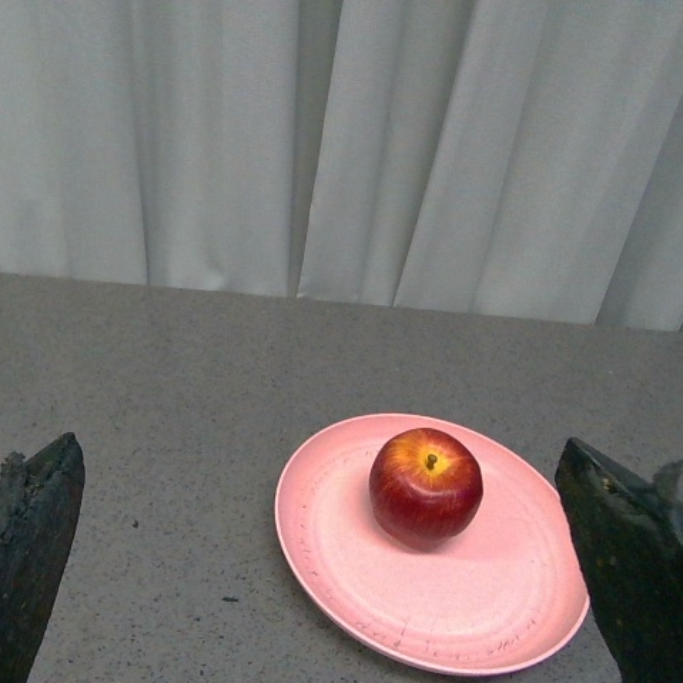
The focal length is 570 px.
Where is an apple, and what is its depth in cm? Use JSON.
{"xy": [427, 476], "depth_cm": 39.4}
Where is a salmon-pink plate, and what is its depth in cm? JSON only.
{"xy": [486, 605], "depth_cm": 38.6}
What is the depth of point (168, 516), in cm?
44.1
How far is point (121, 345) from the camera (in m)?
0.636
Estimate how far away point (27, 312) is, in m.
0.682
